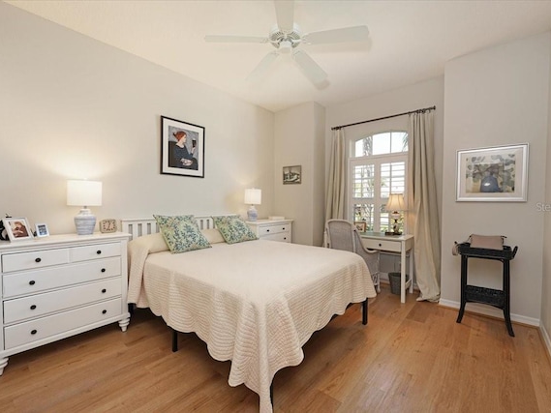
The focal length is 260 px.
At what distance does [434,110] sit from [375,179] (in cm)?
118

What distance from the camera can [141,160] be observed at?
120 inches

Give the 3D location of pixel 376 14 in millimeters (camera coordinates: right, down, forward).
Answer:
(875, -1669, 2252)

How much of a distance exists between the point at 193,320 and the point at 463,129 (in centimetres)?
339

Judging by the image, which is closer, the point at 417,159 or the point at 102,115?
the point at 102,115

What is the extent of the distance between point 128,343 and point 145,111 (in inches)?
97.0

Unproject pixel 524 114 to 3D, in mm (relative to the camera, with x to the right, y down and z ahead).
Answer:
(2495, -923, 2600)

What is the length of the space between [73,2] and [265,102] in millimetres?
2634

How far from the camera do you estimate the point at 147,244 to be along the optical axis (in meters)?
2.55

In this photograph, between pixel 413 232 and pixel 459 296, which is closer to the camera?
pixel 459 296

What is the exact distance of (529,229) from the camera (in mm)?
2614

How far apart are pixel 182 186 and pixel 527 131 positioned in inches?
153

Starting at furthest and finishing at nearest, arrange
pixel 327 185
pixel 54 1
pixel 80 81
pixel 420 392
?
pixel 327 185 → pixel 80 81 → pixel 54 1 → pixel 420 392

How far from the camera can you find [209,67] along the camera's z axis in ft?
10.4

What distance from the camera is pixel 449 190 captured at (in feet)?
10.0

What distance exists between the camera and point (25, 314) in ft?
6.31

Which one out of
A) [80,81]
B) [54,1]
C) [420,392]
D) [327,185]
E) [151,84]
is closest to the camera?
[420,392]

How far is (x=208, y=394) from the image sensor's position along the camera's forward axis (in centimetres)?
165

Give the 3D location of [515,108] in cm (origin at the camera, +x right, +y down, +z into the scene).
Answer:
(245, -100, 264)

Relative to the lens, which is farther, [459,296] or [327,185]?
[327,185]

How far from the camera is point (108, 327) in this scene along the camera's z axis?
2.52m

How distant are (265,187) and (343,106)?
6.18 feet

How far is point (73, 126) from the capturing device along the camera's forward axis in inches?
99.3
